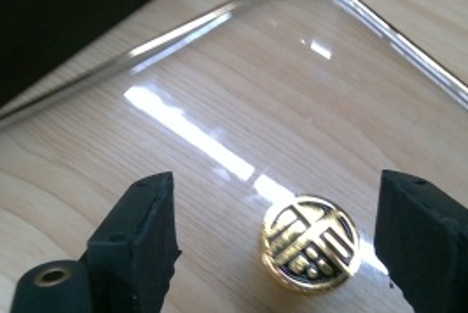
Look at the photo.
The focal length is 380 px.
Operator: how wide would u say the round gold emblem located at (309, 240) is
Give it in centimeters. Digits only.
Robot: 3.8
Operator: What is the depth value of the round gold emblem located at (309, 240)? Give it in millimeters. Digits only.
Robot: 148
